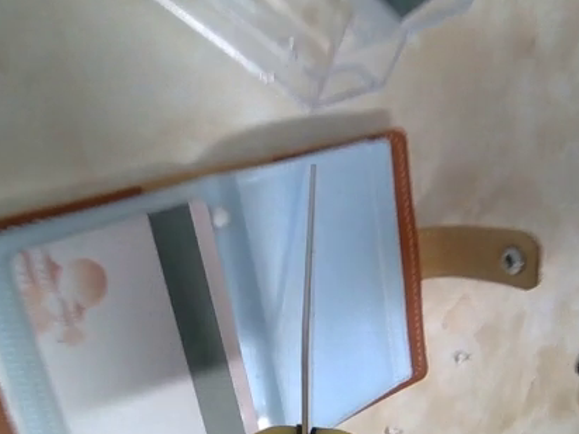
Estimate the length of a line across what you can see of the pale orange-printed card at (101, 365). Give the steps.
Real size ≈ 3.6 cm
Edge pixels: (50, 382), (180, 341)
Size in pixels = √((180 - 50)² + (382 - 341)²) = 136 px
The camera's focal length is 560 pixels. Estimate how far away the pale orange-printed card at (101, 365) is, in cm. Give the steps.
Distance = focal length × real size / size in pixels = 560 × 3.6 / 136 = 14.8 cm
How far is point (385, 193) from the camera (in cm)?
20.1
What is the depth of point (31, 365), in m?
0.138
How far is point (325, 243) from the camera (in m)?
0.189
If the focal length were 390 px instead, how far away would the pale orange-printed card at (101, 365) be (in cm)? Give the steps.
Distance = focal length × real size / size in pixels = 390 × 3.6 / 136 = 10.3 cm
